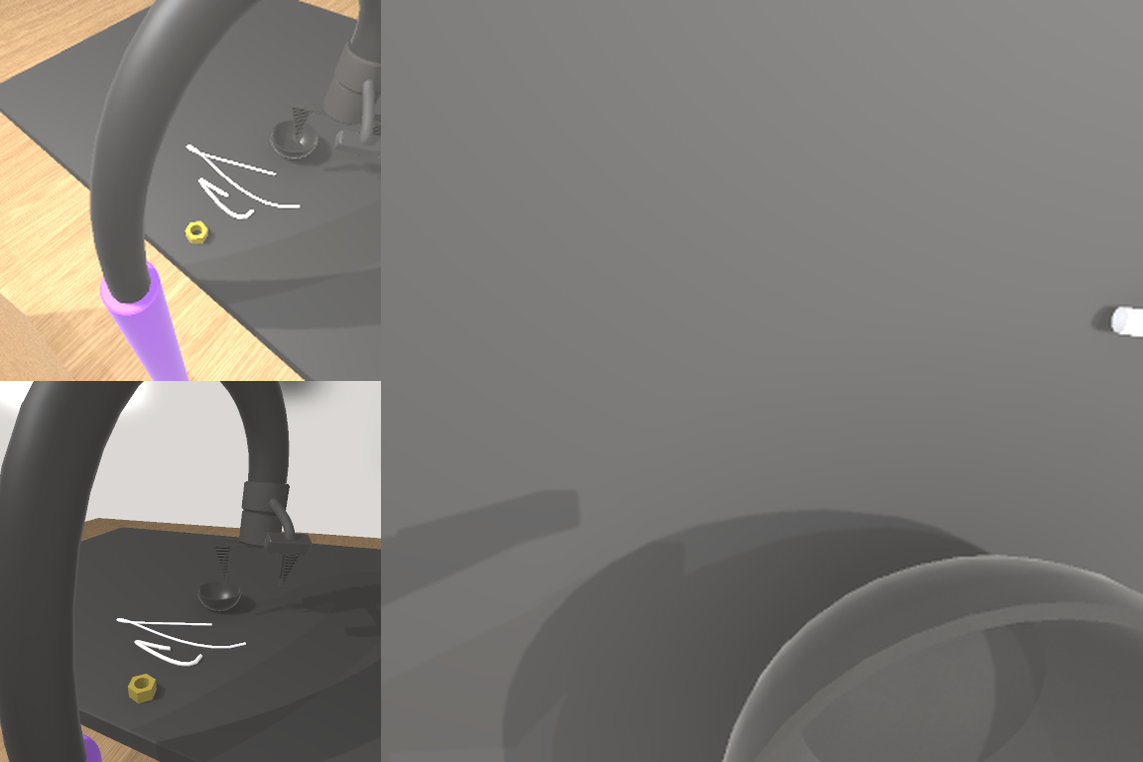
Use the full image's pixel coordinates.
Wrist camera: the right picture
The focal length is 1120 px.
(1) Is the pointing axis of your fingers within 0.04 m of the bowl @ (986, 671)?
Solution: No
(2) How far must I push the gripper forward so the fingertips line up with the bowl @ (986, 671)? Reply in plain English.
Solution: About 0.066 m along the axis.
